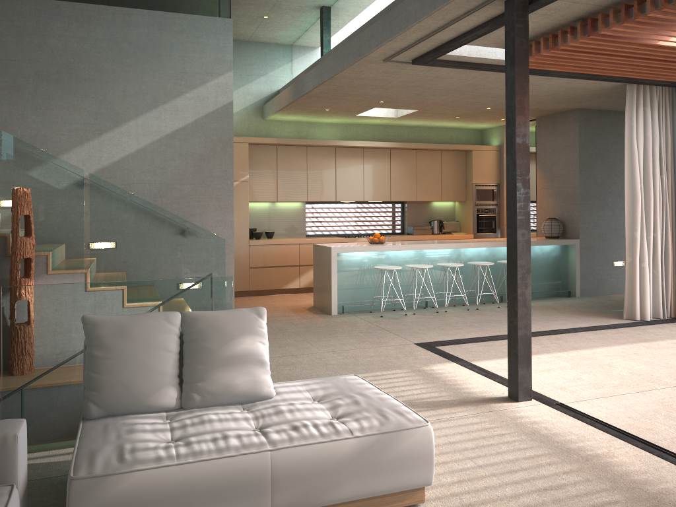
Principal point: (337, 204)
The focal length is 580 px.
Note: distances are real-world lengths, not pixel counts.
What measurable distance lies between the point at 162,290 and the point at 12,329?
33.4 inches

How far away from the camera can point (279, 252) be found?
9561 mm

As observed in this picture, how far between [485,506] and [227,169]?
17.3 ft

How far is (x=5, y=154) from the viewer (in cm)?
524

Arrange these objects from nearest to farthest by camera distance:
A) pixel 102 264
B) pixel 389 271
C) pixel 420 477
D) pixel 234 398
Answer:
pixel 420 477 < pixel 234 398 < pixel 102 264 < pixel 389 271

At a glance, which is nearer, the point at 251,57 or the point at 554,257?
the point at 554,257

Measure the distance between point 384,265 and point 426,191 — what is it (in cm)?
299

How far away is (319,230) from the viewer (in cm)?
1061

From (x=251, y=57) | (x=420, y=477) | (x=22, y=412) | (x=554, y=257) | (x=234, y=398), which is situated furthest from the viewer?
(x=251, y=57)

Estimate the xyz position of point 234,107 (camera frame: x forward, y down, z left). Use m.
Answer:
(9.94, -1.66, 1.77)

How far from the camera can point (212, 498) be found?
2386 mm

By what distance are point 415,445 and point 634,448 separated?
1569 millimetres

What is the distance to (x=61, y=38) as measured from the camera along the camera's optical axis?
260 inches

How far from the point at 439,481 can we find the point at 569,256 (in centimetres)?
699

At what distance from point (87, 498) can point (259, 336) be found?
1.16 metres

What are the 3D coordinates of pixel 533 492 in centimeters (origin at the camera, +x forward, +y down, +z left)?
(289, 143, -97)

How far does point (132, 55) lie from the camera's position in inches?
270

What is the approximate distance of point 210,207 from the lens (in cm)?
717

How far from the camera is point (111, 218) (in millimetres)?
5538

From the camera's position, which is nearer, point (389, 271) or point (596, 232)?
point (389, 271)

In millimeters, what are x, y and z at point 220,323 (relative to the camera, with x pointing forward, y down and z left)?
(3129, 636, 628)

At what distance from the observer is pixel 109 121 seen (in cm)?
678

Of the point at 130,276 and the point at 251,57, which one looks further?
the point at 251,57
